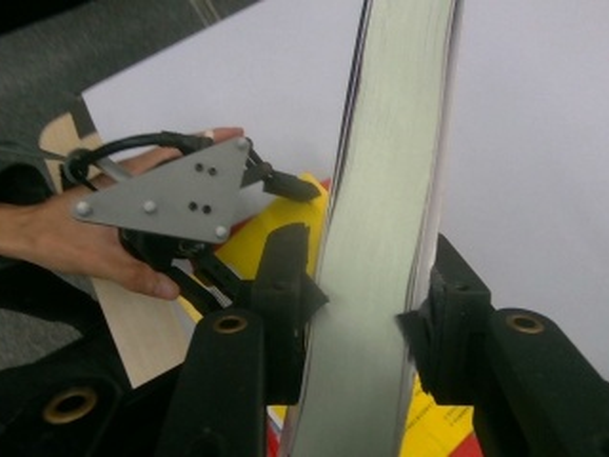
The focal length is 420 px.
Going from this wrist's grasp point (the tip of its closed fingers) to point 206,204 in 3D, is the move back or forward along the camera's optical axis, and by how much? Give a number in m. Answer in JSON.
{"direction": "forward", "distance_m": 0.103}

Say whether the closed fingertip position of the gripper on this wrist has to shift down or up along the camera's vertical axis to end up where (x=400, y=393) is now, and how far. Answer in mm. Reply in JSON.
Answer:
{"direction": "down", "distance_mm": 24}

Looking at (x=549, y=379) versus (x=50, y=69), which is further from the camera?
(x=50, y=69)

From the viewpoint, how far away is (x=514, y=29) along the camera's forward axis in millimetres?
389

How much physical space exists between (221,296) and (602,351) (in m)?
0.28

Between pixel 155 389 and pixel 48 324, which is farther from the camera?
pixel 48 324

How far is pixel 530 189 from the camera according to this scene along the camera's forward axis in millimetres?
344

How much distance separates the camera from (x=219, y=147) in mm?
223

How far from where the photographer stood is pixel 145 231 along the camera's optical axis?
199 millimetres

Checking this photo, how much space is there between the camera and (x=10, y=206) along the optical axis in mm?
288

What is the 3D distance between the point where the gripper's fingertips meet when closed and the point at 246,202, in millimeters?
269

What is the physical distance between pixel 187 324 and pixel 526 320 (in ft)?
1.07

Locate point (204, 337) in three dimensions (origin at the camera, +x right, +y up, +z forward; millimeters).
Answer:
(-16, -17, 65)

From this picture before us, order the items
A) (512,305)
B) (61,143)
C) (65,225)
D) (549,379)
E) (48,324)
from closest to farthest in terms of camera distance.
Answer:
(549,379), (65,225), (512,305), (61,143), (48,324)

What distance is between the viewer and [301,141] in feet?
1.25

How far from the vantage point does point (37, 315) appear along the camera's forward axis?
1.663 ft

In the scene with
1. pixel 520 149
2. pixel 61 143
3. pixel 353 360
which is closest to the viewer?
pixel 353 360

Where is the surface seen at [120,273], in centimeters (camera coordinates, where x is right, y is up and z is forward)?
(-11.1, -2.7, 25.2)

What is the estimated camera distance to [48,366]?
1.473ft

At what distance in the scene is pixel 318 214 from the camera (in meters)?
0.33

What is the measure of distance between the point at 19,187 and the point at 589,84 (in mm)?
484

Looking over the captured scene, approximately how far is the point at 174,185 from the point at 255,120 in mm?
205

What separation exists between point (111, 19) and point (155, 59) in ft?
3.38

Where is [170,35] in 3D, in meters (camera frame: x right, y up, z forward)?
(-0.392, 0.565, 1.212)

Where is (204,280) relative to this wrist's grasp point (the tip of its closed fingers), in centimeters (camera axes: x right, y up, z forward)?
(-7.6, -2.8, 15.9)

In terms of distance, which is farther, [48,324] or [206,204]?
[48,324]

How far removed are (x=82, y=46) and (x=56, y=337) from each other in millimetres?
839
